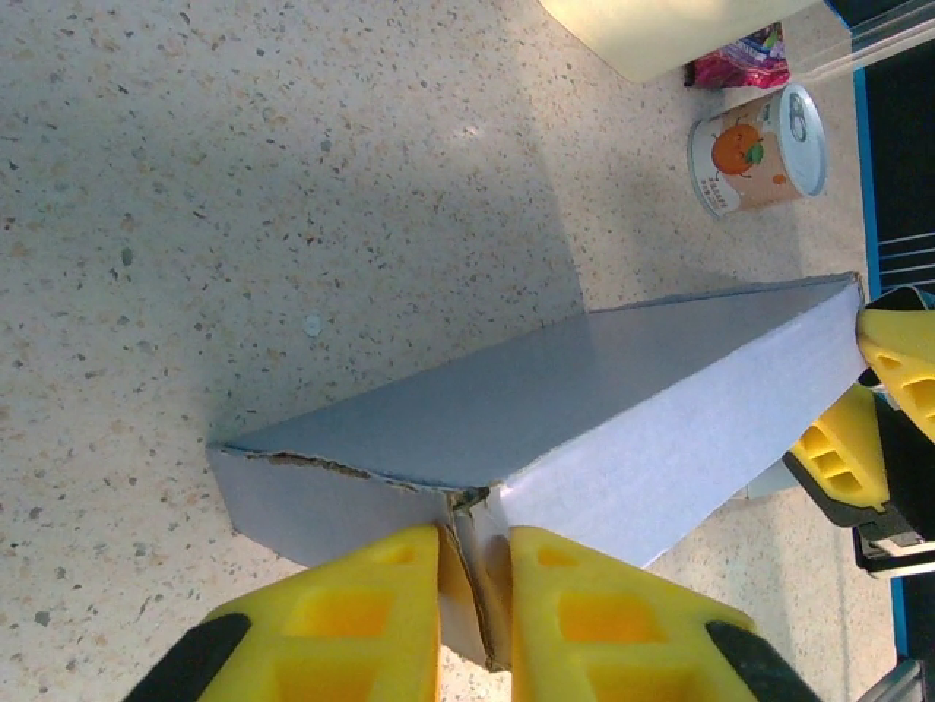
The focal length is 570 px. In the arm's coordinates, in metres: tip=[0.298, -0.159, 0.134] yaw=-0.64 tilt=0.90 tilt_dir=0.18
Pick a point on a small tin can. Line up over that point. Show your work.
Small tin can: pixel (757, 149)
Spot straight below the gripper: (358, 527)
Gap right in the picture ≈ 0.296 m
Gap up in the picture ≈ 0.198 m
Picture right, in the arm's axes = (cos(yaw), sin(yaw)) = (cos(-0.64), sin(-0.64)) = (0.802, -0.597)
Picture up, in the arm's axes = (-sin(yaw), cos(yaw)) = (0.597, 0.802)
Move = gap right × picture right + gap up × picture up = 0.296 × (0.802, -0.597) + 0.198 × (0.597, 0.802) = (0.356, -0.018) m
Target = tip + move = (0.298, -0.159) + (0.356, -0.018) = (0.654, -0.177) m
Distance to move = √(0.356² + (-0.018)²) = 0.356 m
Lined up before moving (within 0.02 m)? 0.356 ≥ 0.02, so no
